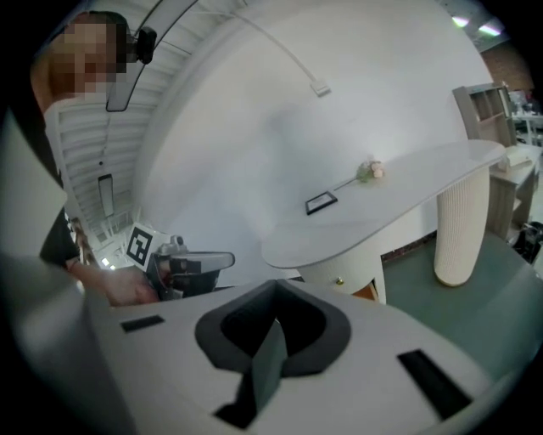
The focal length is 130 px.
1. Depth to the spot at pixel (250,102), please. Use a full sentence.
The z-distance from the camera to the spot at pixel (250,102) is 28 in.
2. How far does the spot at pixel (296,98) lie from the point of view of this shot? Use a full sentence.
In this image, the depth of the spot at pixel (296,98) is roughly 24 in.
3. Find the depth of the spot at pixel (188,159). Use a full sentence.
The spot at pixel (188,159) is at a depth of 41 in.
4. Does the spot at pixel (284,132) sit beyond the 70 in mark from the camera?
No.
5. Say whether the spot at pixel (323,251) sits closer to the lens than the spot at pixel (206,178) does.
Yes.
6. distance from camera to the spot at pixel (288,276)? Use a full sentence.
Relative to the camera, the spot at pixel (288,276) sits at a depth of 48 in.
